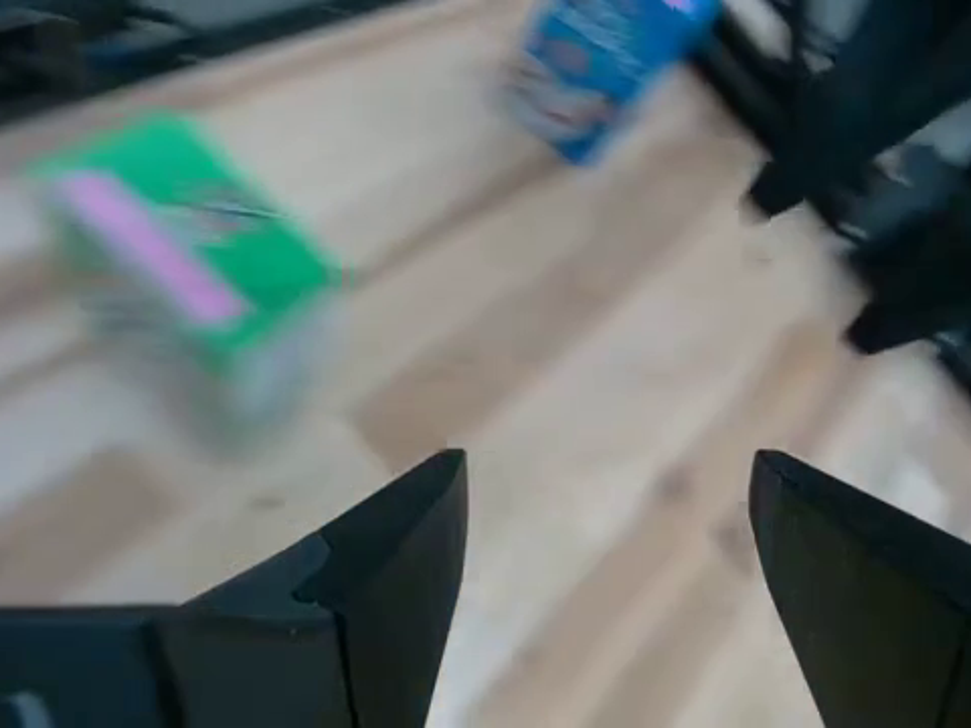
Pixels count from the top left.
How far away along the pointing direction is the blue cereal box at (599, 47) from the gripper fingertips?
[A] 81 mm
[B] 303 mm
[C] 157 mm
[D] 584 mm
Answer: [B]
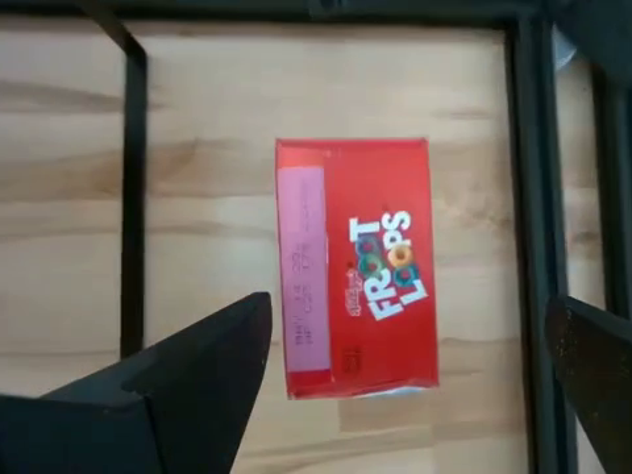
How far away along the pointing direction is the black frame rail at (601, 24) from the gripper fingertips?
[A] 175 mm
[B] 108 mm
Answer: [A]
